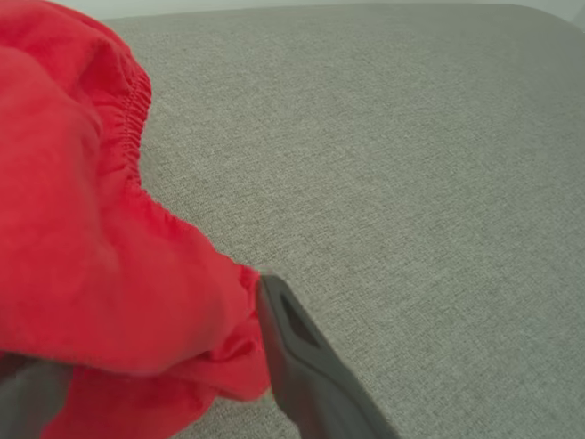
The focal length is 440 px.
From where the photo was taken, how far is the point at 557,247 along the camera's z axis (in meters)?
0.263

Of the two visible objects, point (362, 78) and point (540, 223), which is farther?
point (362, 78)

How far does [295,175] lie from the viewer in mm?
224

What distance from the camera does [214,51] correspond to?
279mm

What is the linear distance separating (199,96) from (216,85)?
17 millimetres

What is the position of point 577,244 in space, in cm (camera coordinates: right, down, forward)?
(15.3, 1.5, 27.1)

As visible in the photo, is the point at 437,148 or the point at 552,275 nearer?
the point at 552,275

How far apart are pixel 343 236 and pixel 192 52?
15.0cm

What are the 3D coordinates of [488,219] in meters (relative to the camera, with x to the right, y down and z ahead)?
(0.101, 0.001, 0.256)

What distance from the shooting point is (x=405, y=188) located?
0.816ft

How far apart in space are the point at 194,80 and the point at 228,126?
42 mm

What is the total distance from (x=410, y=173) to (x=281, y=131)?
0.242ft

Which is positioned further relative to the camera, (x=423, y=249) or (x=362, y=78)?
(x=362, y=78)

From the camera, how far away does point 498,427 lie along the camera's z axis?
0.176 m

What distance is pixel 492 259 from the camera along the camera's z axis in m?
0.237

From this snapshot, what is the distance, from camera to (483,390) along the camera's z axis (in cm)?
18.4

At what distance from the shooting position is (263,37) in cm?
31.0
